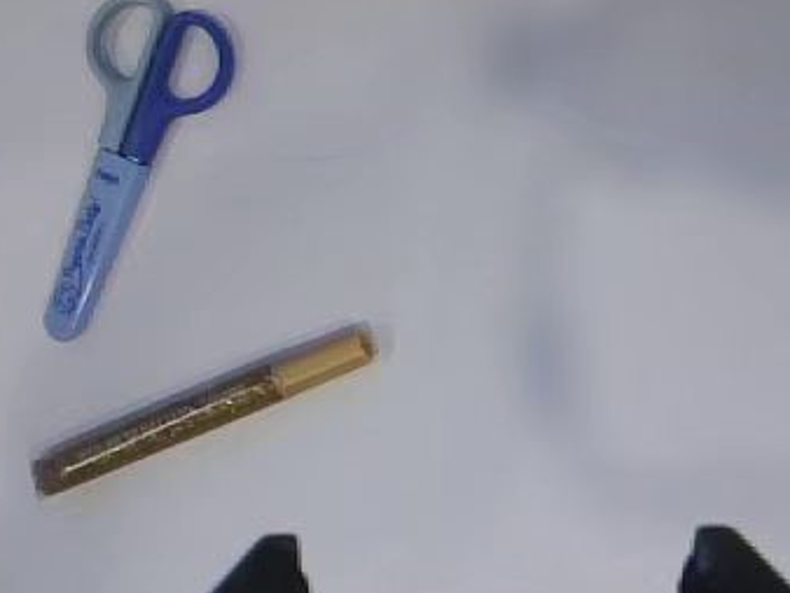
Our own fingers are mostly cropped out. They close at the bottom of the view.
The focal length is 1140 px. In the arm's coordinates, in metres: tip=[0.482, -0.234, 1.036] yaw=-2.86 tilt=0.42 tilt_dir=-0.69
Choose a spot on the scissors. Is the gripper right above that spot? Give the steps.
Scissors: at (143, 108)
Going straight down, the gripper lands at: (662, 338)
Error right in the image ≈ -0.178 m
Error up in the image ≈ 0.075 m
Image right, in the arm's axes = (cos(yaw), sin(yaw)) = (cos(-2.86), sin(-2.86)) = (-0.961, -0.278)
Image up, in the arm's axes = (-sin(yaw), cos(yaw)) = (0.278, -0.961)
Move = error right × image right + error up × image up = -0.178 × (-0.961, -0.278) + 0.075 × (0.278, -0.961) = (0.192, -0.023) m
Target = tip + move = (0.482, -0.234) + (0.192, -0.023) = (0.674, -0.257) m
Length of the move = √(0.192² + (-0.023)²) = 0.193 m
Lined up (within 0.02 m)? 0.193 ≥ 0.02, so no
